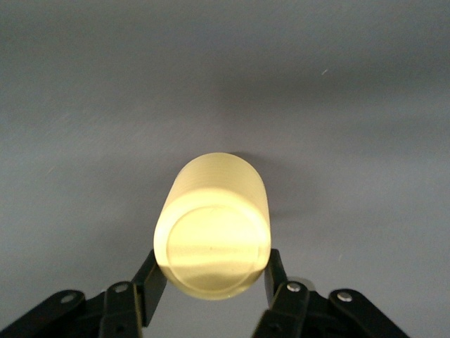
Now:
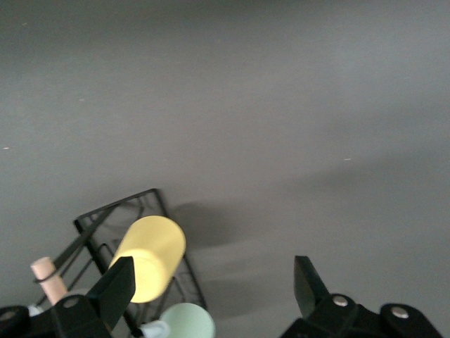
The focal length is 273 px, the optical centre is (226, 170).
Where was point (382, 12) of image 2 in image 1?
[313, 158]
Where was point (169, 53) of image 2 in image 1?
out of view
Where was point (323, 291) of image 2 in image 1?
on the gripper
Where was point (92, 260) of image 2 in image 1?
out of view
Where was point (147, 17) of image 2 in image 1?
out of view
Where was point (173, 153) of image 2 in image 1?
out of view
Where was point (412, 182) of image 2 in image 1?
out of view
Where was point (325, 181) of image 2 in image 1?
out of view
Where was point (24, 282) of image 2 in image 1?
out of view
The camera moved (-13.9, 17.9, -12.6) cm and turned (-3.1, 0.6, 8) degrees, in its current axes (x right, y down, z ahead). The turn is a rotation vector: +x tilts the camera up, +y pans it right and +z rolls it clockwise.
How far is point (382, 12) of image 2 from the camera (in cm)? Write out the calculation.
Match in image 1: (313, 158)
Lens distortion: small
Without the rotation = (313, 158) rotated by (3.1, -0.6, -8) degrees = (307, 131)
Shift in y = 131 − 12 = 119 px
Pixels from centre = 131 − 170 = -39 px
Depth = (focal length × move down − pixels from centre × move ahead) / shift = (273 × 17.9 − (-39) × (-12.6)) / 119 = (4886.7 − 491.4) / 119 = 4395.3 / 119 = 36.9 cm
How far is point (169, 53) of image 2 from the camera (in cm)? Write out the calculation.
Match in image 1: out of view, so can't triangulate
Depth by eye ≈ 36.1 cm
